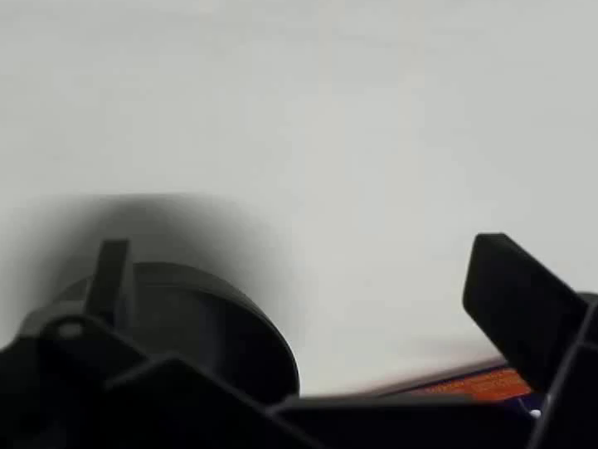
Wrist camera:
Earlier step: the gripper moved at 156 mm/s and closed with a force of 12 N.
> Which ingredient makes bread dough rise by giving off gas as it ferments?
Yeast
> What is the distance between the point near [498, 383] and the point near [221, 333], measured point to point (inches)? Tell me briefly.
Best guess: 8.1 inches.
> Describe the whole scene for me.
A wrist or hand-held camera looks at a plain, pale surface, with black gripper parts along the bottom and right side. A dark, rounded object sits at the lower left and casts a soft shadow. Part of something orange and dark blue shows at the lower right.
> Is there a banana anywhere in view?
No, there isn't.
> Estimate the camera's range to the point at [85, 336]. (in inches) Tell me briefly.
The point at [85, 336] sits about 4.1 inches away.
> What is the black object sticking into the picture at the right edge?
A gripper finger
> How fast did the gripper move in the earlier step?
The gripper moved at 156 mm/s.
